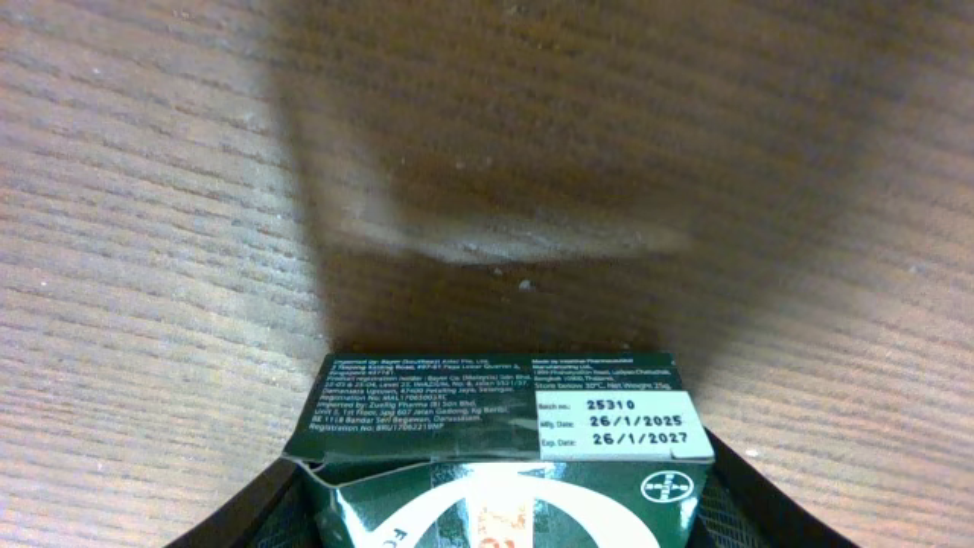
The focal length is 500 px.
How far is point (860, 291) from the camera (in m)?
0.09
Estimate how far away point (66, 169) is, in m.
0.07
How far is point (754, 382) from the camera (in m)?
0.10
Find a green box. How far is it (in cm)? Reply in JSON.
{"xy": [478, 449], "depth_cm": 7.0}
